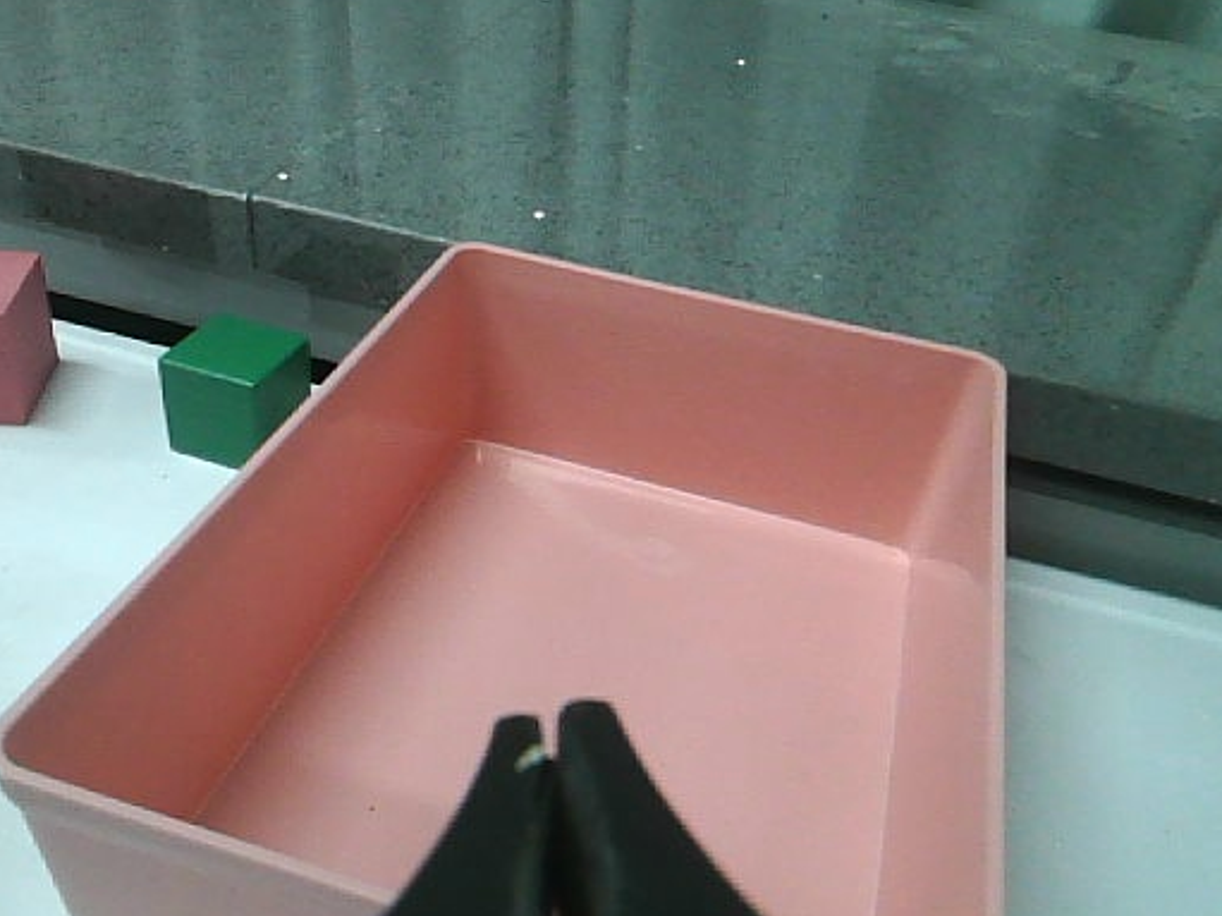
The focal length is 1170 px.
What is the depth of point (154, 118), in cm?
61.7
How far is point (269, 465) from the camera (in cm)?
38.1
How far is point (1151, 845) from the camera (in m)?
0.417
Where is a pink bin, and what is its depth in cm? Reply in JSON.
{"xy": [709, 515], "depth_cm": 53.7}
